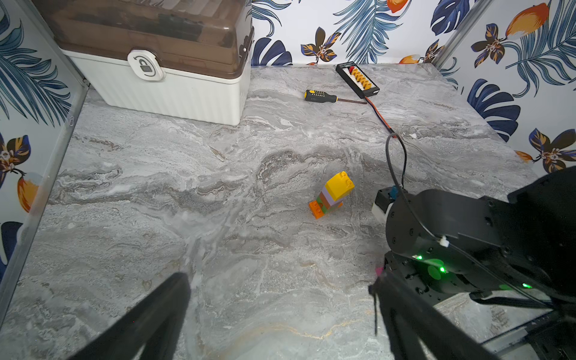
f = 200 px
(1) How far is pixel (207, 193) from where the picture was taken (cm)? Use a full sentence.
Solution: Pixel (207, 193) is at a depth of 39.4 cm.
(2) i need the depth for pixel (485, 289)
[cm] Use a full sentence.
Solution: Pixel (485, 289) is at a depth of 18.7 cm.
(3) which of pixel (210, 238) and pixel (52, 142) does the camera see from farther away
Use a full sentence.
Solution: Comparing pixel (52, 142) and pixel (210, 238), the more distant object is pixel (52, 142).
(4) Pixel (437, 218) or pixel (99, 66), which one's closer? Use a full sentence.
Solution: Depth-wise, of pixel (99, 66) and pixel (437, 218), the nearer is pixel (437, 218).
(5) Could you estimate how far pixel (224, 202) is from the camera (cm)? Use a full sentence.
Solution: The camera is separated from pixel (224, 202) by 38.9 cm.
